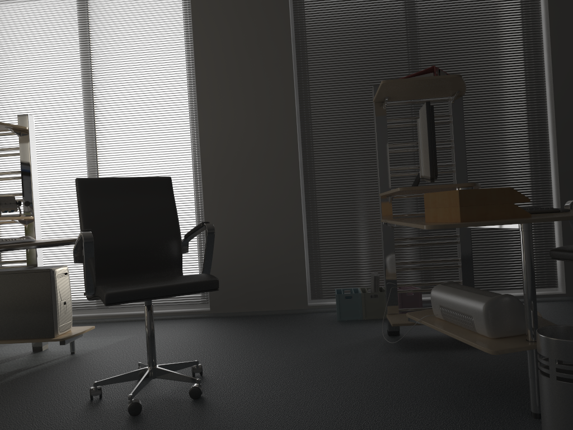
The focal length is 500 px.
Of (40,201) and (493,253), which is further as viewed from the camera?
(40,201)

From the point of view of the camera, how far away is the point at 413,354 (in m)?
2.69

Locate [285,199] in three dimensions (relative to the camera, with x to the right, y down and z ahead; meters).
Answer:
(-0.01, -0.12, 4.00)

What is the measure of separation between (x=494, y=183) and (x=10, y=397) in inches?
140

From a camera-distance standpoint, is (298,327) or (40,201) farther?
(40,201)

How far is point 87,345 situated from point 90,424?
1462 millimetres

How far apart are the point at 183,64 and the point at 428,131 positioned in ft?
8.10

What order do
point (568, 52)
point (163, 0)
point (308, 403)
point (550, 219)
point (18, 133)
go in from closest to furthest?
point (550, 219) → point (308, 403) → point (18, 133) → point (568, 52) → point (163, 0)

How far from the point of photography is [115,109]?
429 cm

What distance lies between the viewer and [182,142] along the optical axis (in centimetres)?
425

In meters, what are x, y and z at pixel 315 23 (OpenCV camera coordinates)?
(0.24, -1.56, 4.04)

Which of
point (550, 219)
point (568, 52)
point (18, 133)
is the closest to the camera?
point (550, 219)

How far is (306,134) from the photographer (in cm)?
405

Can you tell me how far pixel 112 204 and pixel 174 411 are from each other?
3.47 feet

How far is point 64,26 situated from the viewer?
4192 millimetres

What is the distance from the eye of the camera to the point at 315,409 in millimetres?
2017

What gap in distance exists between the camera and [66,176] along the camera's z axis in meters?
4.33

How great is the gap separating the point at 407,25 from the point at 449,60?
1.45ft

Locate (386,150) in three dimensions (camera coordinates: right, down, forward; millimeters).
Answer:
(626, -403, 3092)

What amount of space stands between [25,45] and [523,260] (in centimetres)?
437

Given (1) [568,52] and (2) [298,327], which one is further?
(1) [568,52]

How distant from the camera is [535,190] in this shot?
3.92 meters

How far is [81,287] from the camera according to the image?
4209 mm
